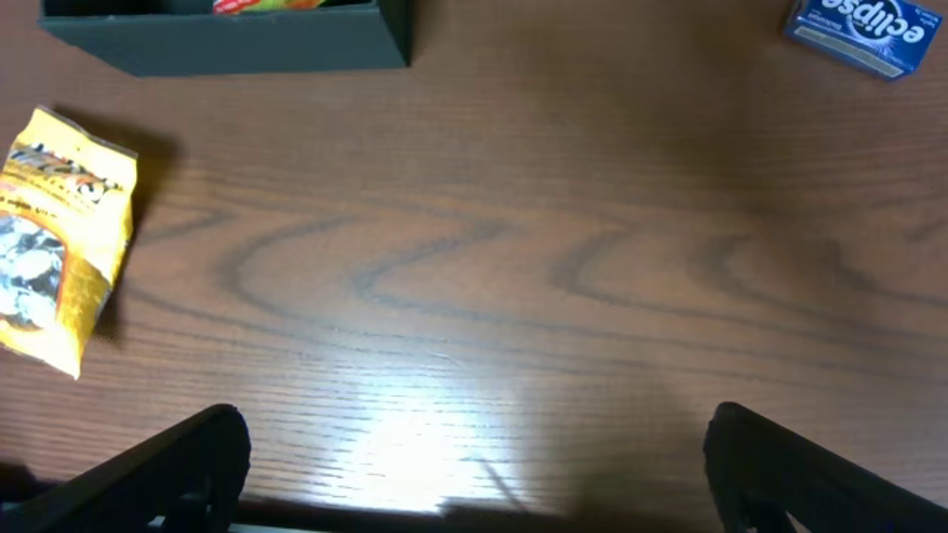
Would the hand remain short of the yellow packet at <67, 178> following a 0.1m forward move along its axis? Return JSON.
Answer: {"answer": true}
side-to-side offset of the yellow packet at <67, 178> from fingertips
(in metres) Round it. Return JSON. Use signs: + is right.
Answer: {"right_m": -0.26}
